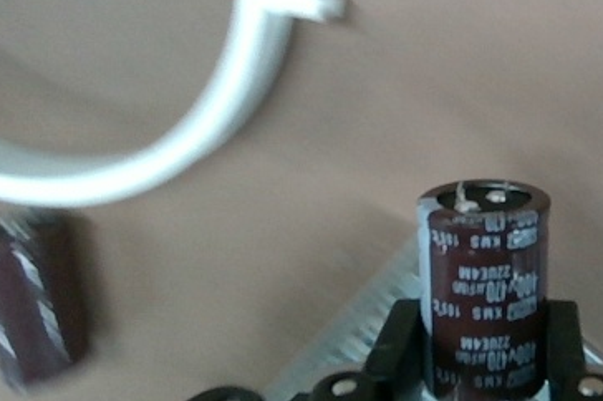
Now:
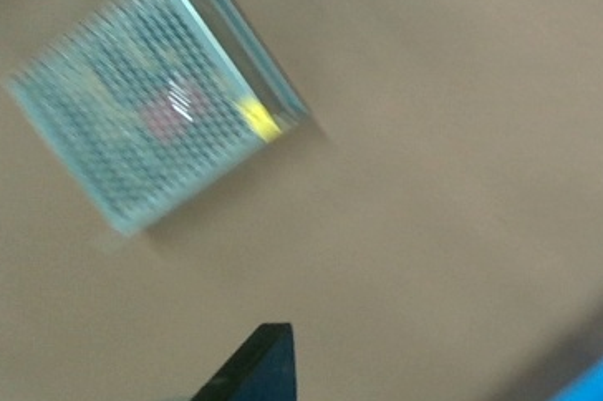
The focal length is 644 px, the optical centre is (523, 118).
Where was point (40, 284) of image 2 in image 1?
out of view
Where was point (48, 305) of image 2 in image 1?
out of view
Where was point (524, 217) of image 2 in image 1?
out of view
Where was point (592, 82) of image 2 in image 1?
out of view
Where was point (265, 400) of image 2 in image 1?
on the gripper
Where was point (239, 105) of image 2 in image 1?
out of view
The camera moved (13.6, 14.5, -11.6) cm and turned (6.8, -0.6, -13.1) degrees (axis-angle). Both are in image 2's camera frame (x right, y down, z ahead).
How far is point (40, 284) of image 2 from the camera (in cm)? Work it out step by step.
Match in image 1: out of view, so can't triangulate
Estimated depth ≈ 39.0 cm
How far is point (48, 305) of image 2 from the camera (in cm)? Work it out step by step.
Match in image 1: out of view, so can't triangulate
Estimated depth ≈ 39.2 cm
